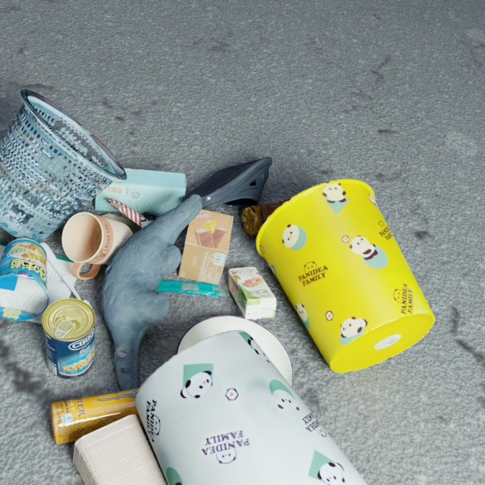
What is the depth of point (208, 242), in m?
1.079
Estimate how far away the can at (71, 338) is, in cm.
92.9
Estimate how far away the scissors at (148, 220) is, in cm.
117.8
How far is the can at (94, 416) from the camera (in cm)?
88.5
